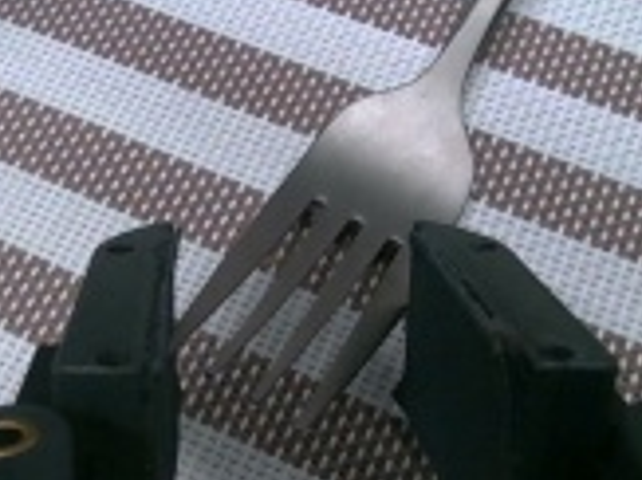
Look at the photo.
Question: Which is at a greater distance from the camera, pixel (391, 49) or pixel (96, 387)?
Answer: pixel (391, 49)

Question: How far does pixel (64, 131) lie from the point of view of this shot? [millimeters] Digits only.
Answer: 128

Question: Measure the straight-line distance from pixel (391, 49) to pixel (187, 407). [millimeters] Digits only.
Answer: 65

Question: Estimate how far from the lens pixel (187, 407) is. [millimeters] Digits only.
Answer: 113

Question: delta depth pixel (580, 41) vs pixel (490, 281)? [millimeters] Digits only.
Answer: 57

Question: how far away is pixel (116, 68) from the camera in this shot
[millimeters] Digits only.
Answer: 133

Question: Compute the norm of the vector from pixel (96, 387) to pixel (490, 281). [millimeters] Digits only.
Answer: 38

